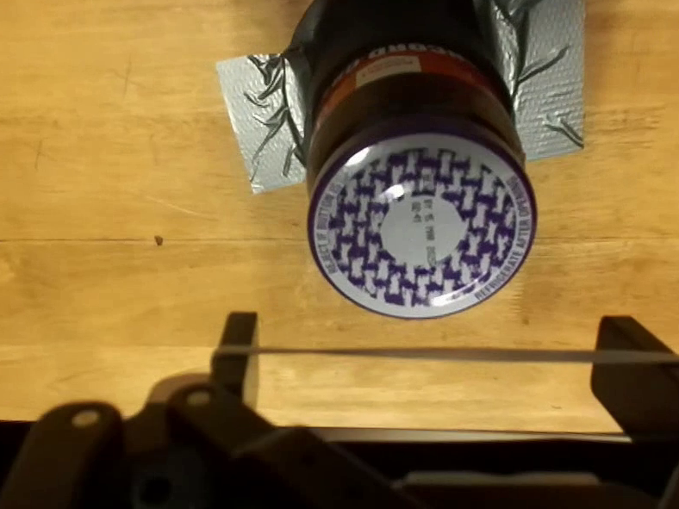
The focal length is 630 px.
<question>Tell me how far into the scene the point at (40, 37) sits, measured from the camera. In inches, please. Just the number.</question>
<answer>11.3</answer>
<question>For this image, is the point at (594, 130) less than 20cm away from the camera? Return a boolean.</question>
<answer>false</answer>
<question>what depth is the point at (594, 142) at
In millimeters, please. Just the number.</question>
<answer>308</answer>
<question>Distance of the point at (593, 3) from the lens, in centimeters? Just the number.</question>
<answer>27.3</answer>
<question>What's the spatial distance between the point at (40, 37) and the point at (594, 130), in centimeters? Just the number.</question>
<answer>26.4</answer>
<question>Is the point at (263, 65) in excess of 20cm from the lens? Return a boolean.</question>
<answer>true</answer>
